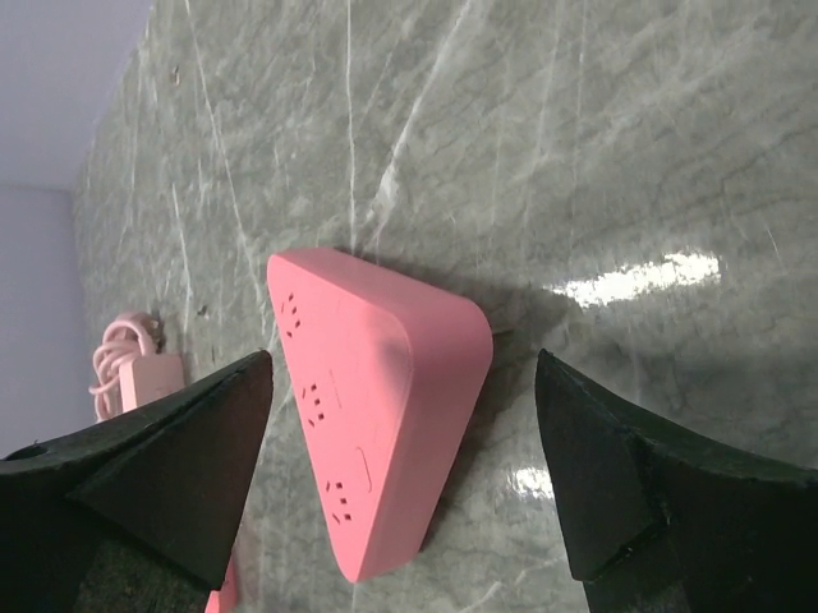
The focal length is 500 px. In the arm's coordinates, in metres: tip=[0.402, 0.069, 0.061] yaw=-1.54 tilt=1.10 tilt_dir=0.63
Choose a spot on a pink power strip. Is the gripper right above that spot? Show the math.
Pink power strip: at (387, 354)
Where the gripper would land: (401, 366)
Error right in the image ≈ -0.007 m
Error up in the image ≈ 0.002 m
Image right, in the arm's axes = (cos(yaw), sin(yaw)) = (cos(-1.54), sin(-1.54)) = (0.031, -1.000)
Image up, in the arm's axes = (-sin(yaw), cos(yaw)) = (1.000, 0.031)
Move = error right * image right + error up * image up = -0.007 * (0.031, -1.000) + 0.002 * (1.000, 0.031) = (0.002, 0.007) m
Goal = tip + move = (0.402, 0.069) + (0.002, 0.007) = (0.404, 0.076) m
Distance to move = sqrt(0.002^2 + 0.007^2) = 0.007 m
Lined up (within 0.02 m)? 0.007 < 0.02, so yes
